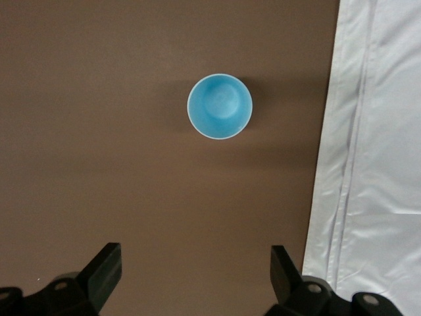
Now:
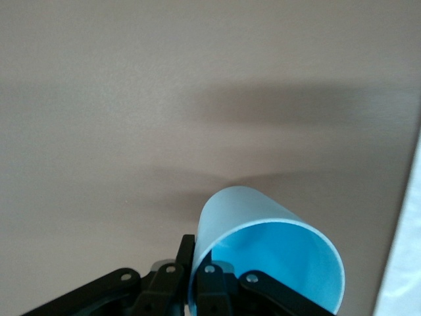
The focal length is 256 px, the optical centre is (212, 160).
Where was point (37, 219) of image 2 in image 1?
[107, 104]
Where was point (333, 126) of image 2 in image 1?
[284, 24]
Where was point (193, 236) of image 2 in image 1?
on the gripper
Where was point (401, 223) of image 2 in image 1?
[330, 85]
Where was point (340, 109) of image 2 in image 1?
[288, 13]
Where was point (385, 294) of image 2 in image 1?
[324, 134]
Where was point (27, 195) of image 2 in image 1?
[100, 88]
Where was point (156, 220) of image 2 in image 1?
[181, 97]
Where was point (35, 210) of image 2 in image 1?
[106, 98]
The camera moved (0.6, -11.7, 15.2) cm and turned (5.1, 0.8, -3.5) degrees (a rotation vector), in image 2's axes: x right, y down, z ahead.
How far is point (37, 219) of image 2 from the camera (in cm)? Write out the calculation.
Match in image 1: (107, 104)
Lens distortion: small
With the camera's turn undone = (107, 104) rotated by (-5.1, -0.8, 3.5) degrees = (107, 121)
Parallax in y = 121 − 219 = -98 px
Pixels from centre = 121 − 160 = -39 px
Depth = (focal length × move down − pixels from centre × move ahead) ÷ parallax = (256 × (-11.7) − (-39) × 15.2) ÷ (-98) = (-2995.2 − (-592.8)) ÷ (-98) = -2402.4 ÷ (-98) = 24.5 cm
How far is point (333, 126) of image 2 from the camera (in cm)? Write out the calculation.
Match in image 1: (284, 24)
Lens distortion: small
With the camera's turn undone = (284, 24) rotated by (-5.1, -0.8, 3.5) degrees = (284, 57)
Parallax in y = 57 − 126 = -69 px
Pixels from centre = 57 − 160 = -103 px
Depth = (focal length × move down − pixels from centre × move ahead) ÷ parallax = (256 × (-11.7) − (-103) × 15.2) ÷ (-69) = (-2995.2 − (-1565.6)) ÷ (-69) = -1429.6 ÷ (-69) = 20.7 cm
